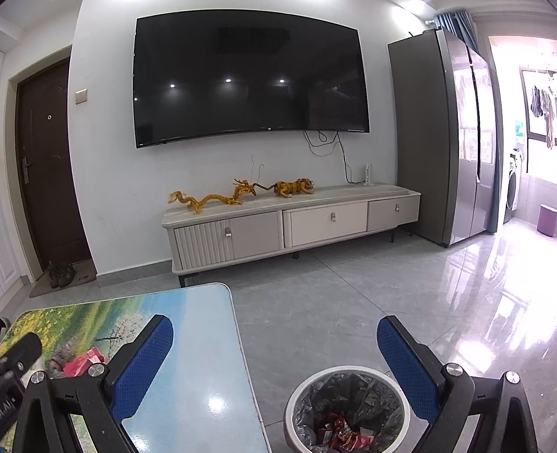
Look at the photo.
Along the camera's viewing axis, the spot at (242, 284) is 1.31 m out.
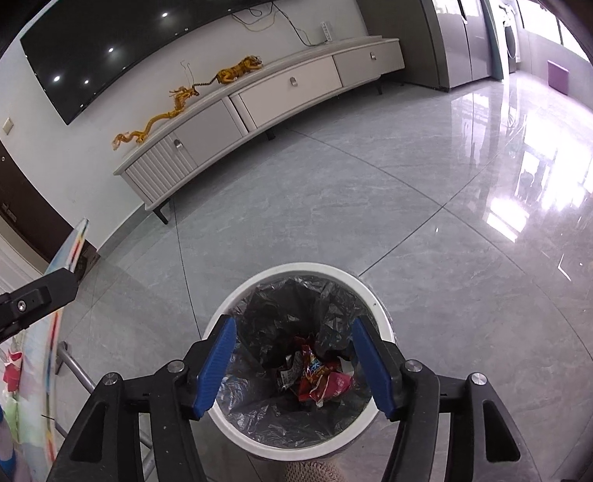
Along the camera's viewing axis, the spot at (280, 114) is 1.10 m out.
